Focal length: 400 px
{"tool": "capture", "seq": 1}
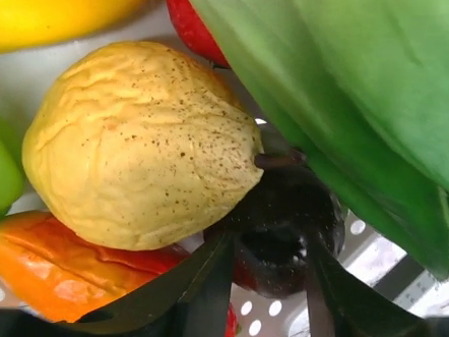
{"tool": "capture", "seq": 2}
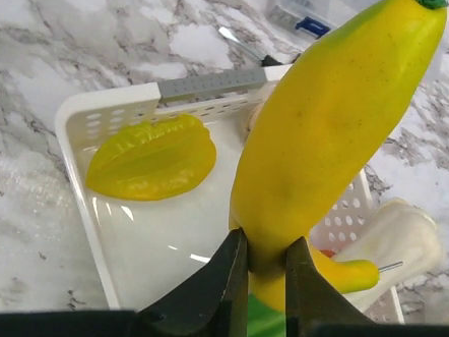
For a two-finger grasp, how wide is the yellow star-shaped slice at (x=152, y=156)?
about 56 mm

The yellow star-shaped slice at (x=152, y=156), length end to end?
about 94 mm

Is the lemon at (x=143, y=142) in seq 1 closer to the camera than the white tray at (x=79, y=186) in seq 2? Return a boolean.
true

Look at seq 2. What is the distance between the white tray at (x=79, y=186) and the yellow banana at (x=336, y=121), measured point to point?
about 192 mm

